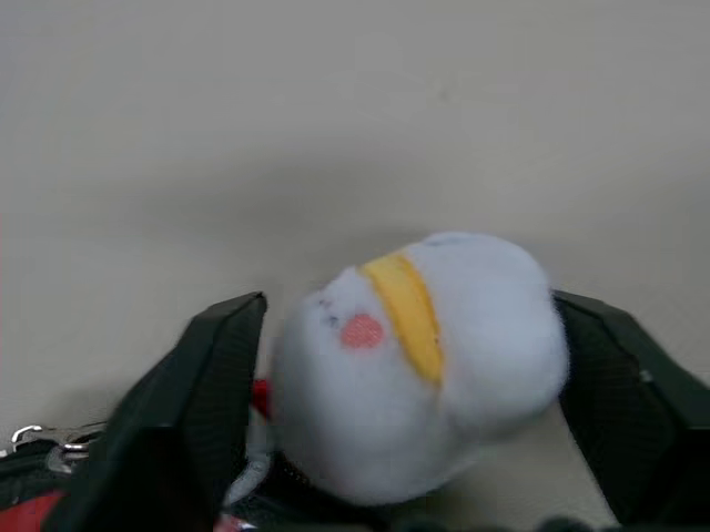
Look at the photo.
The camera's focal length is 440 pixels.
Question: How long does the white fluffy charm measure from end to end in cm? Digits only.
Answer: 6.5

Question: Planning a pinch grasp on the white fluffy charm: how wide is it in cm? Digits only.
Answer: 4.4

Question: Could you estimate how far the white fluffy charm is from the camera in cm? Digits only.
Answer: 7.6

